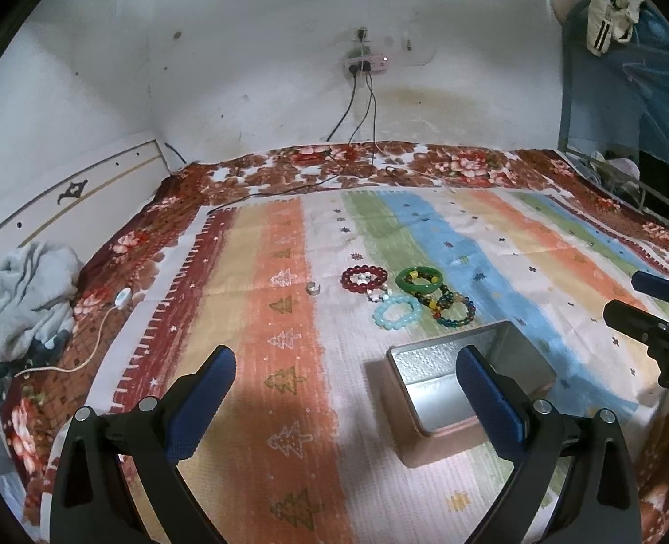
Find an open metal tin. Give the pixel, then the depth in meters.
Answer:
(430, 362), 0.249 meters

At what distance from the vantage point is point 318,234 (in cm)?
57.7

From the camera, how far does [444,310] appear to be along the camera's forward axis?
0.369 metres

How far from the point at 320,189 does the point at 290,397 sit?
27.29 inches

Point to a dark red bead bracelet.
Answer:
(364, 277)

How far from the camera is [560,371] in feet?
0.783

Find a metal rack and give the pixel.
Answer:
[629, 127]

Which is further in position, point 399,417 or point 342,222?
point 342,222

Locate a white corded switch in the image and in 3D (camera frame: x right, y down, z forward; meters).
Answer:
(122, 297), at (-0.390, 0.046, 0.386)

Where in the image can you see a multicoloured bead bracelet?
[455,312]

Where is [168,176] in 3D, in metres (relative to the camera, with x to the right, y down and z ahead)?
(-0.719, -0.407, 0.964)

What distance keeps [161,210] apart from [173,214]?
0.274ft

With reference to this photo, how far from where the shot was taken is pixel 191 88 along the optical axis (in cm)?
89.6

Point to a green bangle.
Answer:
(420, 280)

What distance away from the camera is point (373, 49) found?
34.31 inches

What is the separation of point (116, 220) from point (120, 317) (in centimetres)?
55.8

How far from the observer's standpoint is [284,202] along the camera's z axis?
2.447ft

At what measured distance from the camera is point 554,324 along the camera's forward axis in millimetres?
303

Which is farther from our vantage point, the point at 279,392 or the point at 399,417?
the point at 279,392

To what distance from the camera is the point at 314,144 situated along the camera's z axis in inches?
43.86

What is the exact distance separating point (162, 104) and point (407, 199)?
3.876 ft

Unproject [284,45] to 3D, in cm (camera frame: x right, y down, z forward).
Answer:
(-22.5, -95.9, 84.6)

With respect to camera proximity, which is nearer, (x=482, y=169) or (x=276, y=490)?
(x=276, y=490)
